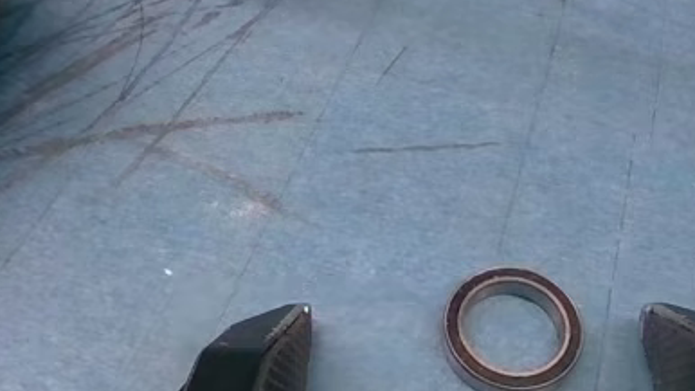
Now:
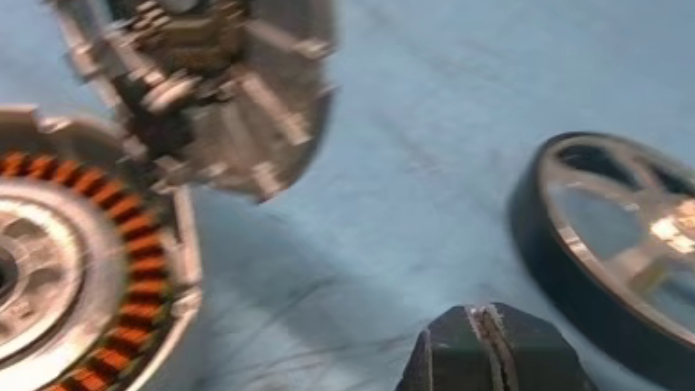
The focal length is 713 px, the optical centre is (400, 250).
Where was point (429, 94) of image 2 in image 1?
out of view
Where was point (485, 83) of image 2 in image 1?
out of view
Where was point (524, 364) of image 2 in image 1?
on the gripper
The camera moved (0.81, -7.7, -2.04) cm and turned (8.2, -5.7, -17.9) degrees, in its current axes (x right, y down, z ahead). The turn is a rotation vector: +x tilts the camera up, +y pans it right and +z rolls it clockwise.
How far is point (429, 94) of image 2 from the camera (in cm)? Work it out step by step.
Match in image 1: out of view, so can't triangulate
Estimated depth ≈ 28.6 cm
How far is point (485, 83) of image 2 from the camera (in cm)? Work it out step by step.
Match in image 1: out of view, so can't triangulate
Estimated depth ≈ 29.7 cm
